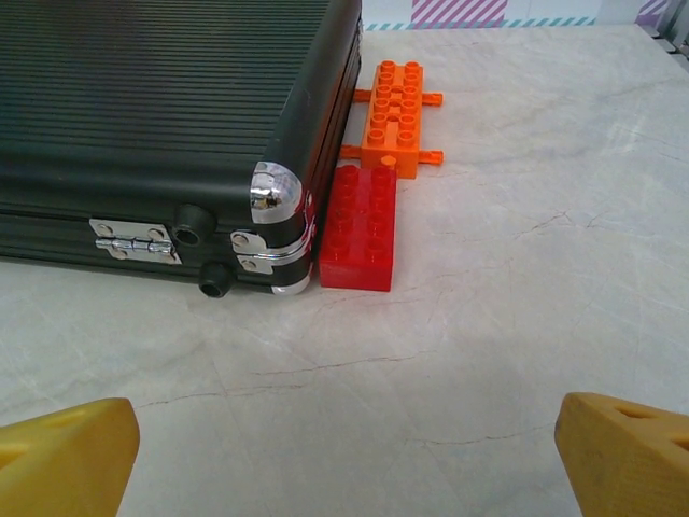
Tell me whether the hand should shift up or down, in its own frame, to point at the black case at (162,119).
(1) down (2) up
2

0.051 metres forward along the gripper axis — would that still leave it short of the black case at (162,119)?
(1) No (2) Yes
2

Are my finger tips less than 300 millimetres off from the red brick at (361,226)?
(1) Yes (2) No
1

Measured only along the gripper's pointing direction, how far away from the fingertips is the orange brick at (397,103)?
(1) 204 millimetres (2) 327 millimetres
1

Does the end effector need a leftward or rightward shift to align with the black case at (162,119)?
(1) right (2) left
2

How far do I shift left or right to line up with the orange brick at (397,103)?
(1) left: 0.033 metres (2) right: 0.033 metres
2

